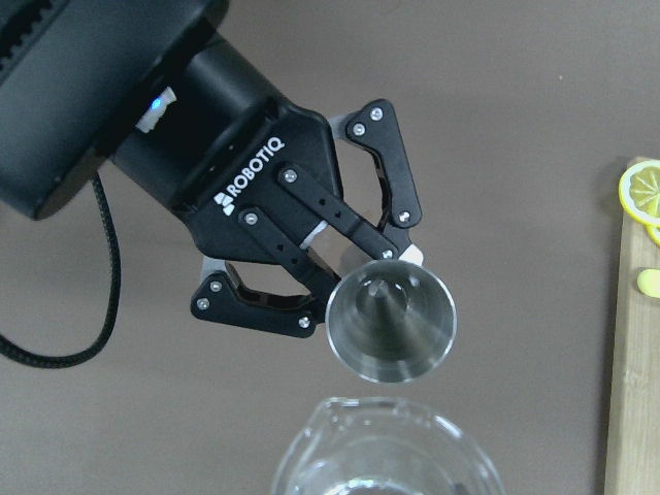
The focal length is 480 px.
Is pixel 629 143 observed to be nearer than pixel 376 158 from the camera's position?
No

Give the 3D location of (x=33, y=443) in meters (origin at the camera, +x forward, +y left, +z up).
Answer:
(0.392, 0.246, -0.164)

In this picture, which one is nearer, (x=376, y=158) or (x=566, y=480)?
(x=376, y=158)

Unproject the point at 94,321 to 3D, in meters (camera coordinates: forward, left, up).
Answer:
(0.415, 0.206, -0.066)

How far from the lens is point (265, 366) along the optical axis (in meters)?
0.397

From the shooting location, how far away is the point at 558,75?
44.7cm

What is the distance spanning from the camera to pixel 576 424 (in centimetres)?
37.2

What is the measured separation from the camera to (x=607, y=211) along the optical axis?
412mm

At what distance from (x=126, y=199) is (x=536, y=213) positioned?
37.0cm

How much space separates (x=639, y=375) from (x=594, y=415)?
0.046 meters

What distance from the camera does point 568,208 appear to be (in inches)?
16.33

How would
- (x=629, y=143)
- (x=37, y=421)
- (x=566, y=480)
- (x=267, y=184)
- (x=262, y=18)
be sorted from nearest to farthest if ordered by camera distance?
1. (x=267, y=184)
2. (x=566, y=480)
3. (x=37, y=421)
4. (x=629, y=143)
5. (x=262, y=18)

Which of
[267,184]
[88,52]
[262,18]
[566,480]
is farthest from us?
[262,18]

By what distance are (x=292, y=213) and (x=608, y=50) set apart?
408mm

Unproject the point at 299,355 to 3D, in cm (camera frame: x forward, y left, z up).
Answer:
(39.8, 2.6, -9.1)

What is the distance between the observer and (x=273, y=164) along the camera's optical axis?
8.02 inches

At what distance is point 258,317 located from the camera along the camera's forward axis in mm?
214

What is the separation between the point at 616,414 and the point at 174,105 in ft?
1.237

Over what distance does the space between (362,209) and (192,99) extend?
0.260 meters

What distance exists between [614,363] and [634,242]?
0.324 ft

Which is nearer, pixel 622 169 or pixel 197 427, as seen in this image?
pixel 197 427

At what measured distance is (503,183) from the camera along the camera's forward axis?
42.4 centimetres

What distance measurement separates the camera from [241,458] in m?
0.380
